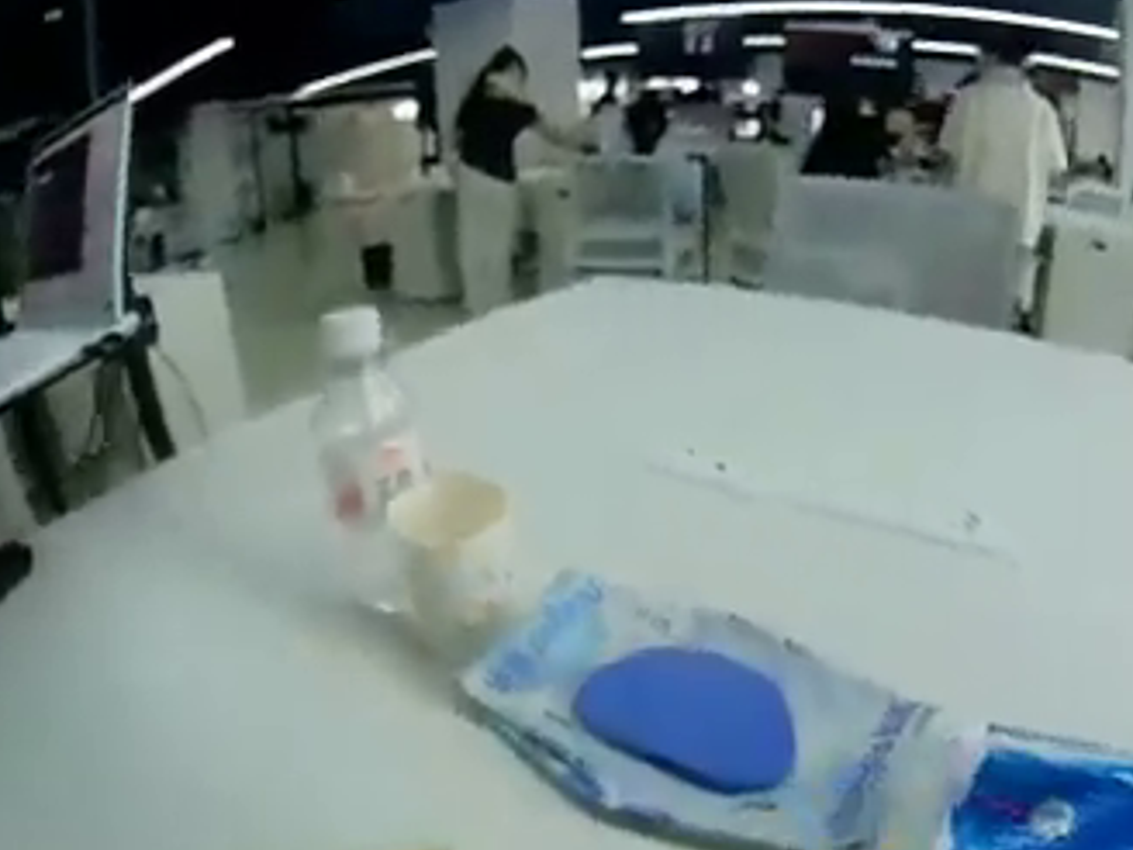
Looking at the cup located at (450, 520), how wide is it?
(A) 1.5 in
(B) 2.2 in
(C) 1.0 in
(B) 2.2 in
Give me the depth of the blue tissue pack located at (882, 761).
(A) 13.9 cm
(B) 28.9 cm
(B) 28.9 cm
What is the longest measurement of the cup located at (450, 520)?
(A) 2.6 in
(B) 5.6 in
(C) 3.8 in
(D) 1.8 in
(C) 3.8 in
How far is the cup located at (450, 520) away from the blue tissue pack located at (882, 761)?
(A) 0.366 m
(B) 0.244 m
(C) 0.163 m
(B) 0.244 m
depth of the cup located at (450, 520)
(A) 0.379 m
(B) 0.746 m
(A) 0.379 m
